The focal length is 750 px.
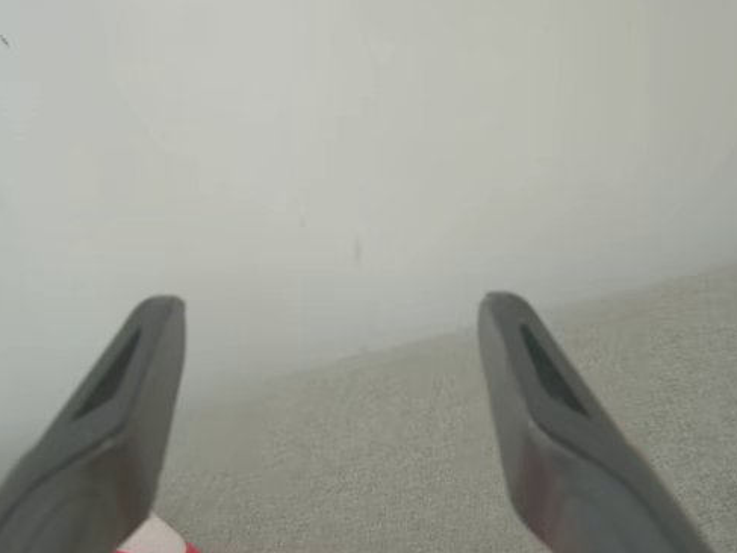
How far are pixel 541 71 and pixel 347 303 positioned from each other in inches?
9.14

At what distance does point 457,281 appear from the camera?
1.885 ft

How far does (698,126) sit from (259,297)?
0.350 metres

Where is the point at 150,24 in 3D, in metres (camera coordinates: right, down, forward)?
(-0.148, -0.169, 0.492)

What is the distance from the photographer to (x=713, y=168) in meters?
0.511

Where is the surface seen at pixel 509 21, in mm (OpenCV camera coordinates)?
(89, -162, 469)

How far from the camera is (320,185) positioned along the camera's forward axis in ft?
1.802

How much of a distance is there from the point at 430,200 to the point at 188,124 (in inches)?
7.24

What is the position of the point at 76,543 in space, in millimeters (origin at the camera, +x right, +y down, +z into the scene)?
(-29, 26, 74)

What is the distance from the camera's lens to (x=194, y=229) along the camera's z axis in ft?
1.900

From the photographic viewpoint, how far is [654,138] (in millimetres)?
504

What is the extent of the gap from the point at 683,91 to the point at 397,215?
0.696 feet

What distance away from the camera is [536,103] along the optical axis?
0.498 m

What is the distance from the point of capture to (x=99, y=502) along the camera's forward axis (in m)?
0.080

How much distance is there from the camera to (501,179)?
0.532 m

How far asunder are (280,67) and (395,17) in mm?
85

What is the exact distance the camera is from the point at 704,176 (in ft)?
1.688
